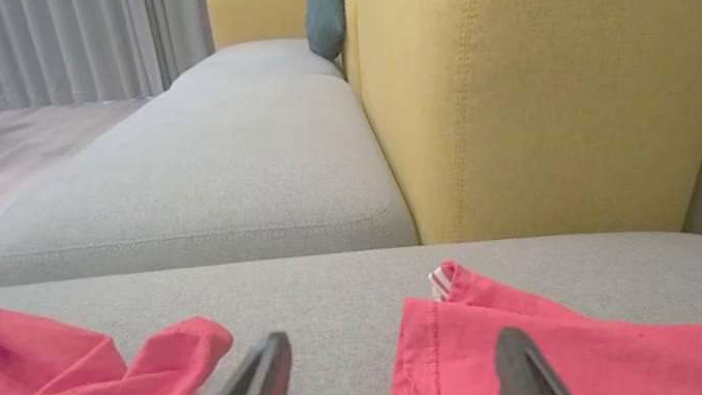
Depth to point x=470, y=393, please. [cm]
21.0

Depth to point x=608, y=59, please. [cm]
51.0

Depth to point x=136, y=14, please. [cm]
354.7

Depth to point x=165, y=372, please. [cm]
22.0

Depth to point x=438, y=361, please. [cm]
23.5

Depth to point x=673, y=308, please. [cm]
32.3

